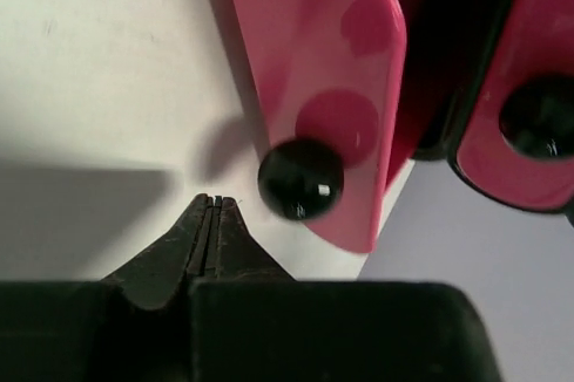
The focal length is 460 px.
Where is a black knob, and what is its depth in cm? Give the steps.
Pixel: (552, 115)
Edge pixels: (551, 74), (551, 159)
Span in pixels = 159 - 74 = 85 px
Physical span ≈ 2.9 cm
Depth = focal length * physical span / span in pixels = 460 * 2.9 / 85 = 15.7 cm
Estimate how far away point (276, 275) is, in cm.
8.3
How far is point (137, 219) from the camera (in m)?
0.154
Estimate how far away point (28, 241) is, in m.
0.119
